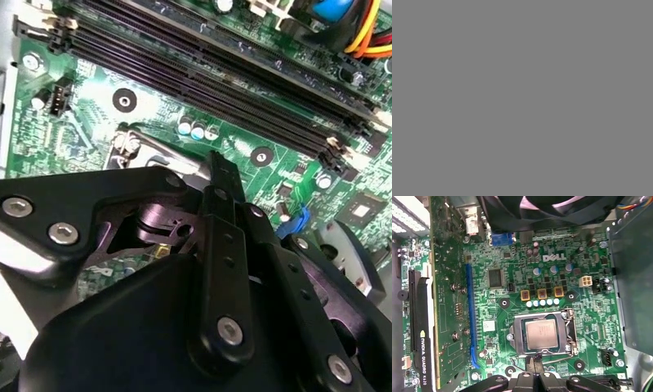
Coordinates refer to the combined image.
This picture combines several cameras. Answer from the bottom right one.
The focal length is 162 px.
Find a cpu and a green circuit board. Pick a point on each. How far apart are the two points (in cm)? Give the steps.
Cpu: pixel (541, 334), depth ~ 17.2 cm
Green circuit board: pixel (575, 261), depth ~ 18.4 cm
Difference across the image ~ 8.9 cm
Depth difference = 18.4 - 17.2 = 1.2 cm
Total distance = sqrt(difference across the image**2 + depth difference**2) = sqrt(8.9**2 + 1.2**2) = 9.0 cm
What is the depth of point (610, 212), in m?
0.12
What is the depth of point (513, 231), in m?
0.13
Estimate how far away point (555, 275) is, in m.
0.18
